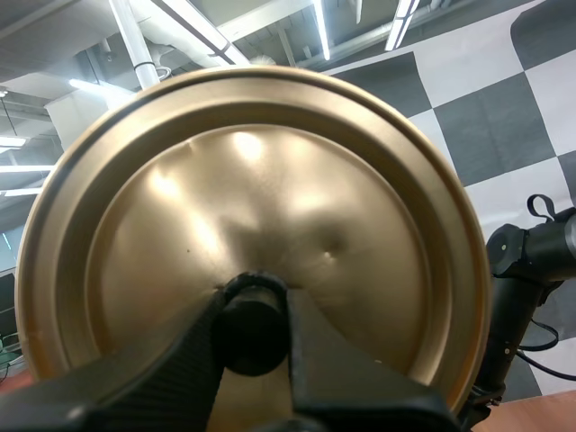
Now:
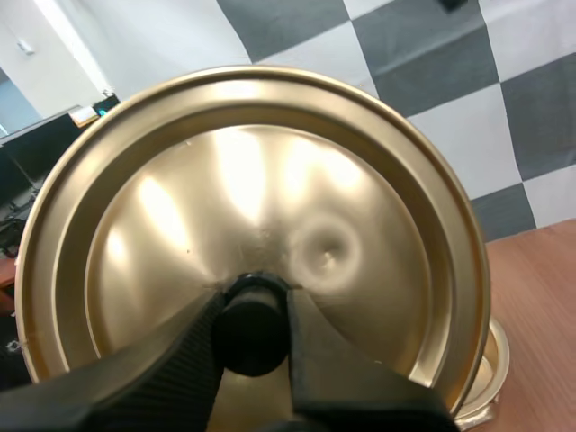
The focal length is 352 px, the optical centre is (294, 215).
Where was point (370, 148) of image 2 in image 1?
moved
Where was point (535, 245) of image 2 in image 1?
[532, 403]
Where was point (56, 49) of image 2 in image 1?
hidden
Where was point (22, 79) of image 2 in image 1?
hidden
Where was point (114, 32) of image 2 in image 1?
hidden
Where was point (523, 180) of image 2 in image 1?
hidden
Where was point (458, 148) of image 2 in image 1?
hidden
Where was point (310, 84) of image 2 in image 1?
moved
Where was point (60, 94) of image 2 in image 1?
hidden
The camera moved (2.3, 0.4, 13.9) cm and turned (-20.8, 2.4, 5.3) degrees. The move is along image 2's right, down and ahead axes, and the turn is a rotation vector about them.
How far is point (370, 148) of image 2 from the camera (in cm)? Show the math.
Match in image 1: it moved, so can't triangulate
Depth by eye ≈ 14.5 cm
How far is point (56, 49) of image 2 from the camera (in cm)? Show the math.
Match in image 1: hidden, so can't triangulate
Depth by eye ≈ 290.1 cm
